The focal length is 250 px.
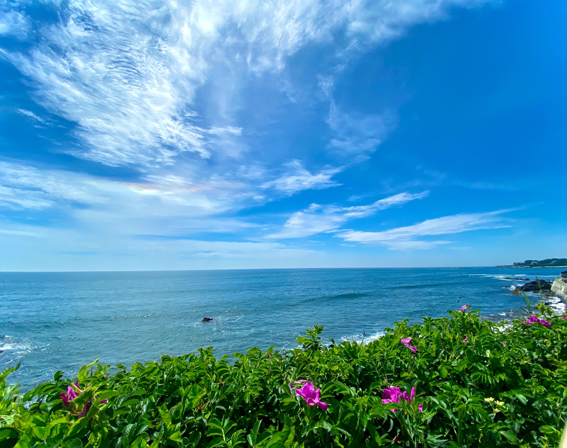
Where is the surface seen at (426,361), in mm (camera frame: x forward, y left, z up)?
(2240, -1277, -1228)

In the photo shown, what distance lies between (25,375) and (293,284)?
6531 centimetres

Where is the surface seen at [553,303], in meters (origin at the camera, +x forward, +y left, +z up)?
(28.69, -30.93, -9.11)

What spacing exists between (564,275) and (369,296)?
39808mm

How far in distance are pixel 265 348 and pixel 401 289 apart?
4852 cm

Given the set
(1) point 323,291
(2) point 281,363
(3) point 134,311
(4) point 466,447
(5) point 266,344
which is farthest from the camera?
(1) point 323,291

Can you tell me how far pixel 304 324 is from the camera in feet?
82.4

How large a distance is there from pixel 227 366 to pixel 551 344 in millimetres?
3414

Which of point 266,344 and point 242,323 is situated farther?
point 242,323

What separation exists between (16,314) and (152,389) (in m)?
53.3

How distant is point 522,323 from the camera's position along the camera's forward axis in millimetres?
3395

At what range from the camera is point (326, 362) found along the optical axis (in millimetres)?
2291

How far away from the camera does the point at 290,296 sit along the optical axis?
161 feet

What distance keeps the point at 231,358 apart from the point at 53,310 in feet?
136

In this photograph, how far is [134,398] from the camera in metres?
1.64

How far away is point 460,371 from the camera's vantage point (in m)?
2.05

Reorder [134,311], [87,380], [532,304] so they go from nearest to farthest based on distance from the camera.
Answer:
1. [87,380]
2. [532,304]
3. [134,311]

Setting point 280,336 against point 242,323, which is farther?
point 242,323

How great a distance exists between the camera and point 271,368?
2273 mm

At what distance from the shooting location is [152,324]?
2827 centimetres

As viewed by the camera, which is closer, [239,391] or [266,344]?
[239,391]

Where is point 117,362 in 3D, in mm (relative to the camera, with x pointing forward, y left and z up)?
(17203, 11370, -9530)

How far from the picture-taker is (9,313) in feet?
124
